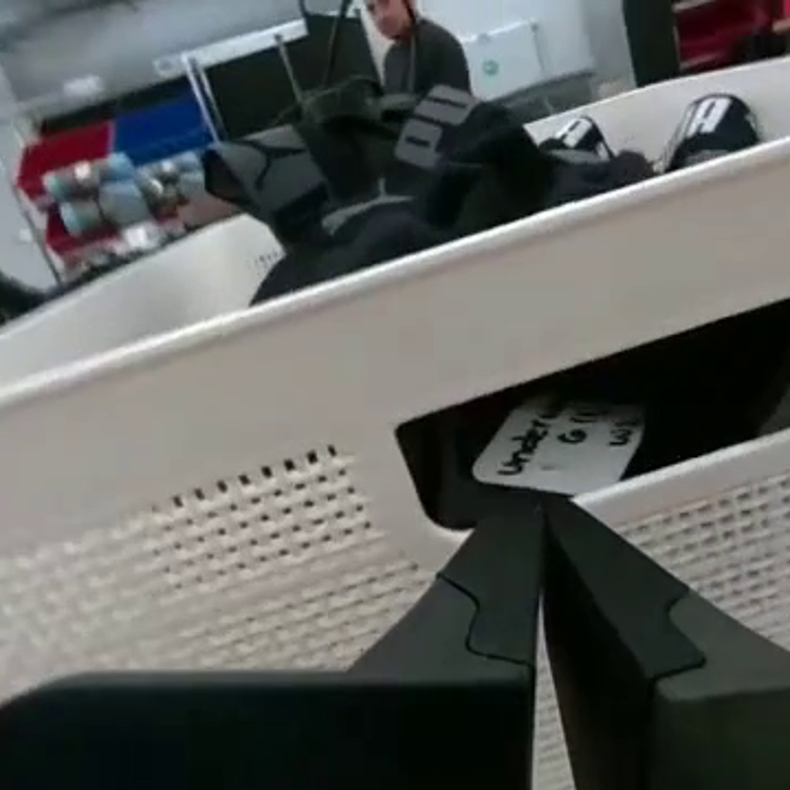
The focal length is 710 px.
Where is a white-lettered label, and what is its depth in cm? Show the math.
Location: (564, 443)
Edge pixels: (494, 438), (632, 453)
Size in the image = sqrt((632 - 494)^2 + (453 - 438)^2) = 139 px
Actual size: about 3.5 cm
Distance = focal length * actual size / size in the image = 710 * 3.5 / 139 = 17.9 cm
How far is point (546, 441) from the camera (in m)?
0.177
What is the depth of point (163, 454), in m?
0.121
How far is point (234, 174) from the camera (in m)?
0.309
